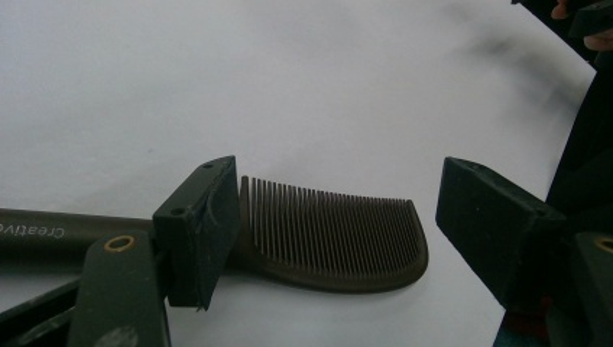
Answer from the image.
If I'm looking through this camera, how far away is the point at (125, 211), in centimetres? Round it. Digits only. 13
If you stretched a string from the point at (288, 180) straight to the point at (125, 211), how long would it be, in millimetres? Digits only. 77
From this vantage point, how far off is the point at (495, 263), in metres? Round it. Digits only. 0.08
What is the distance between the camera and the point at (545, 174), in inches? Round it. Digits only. 11
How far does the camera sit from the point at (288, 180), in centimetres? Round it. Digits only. 17
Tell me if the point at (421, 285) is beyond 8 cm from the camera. Yes
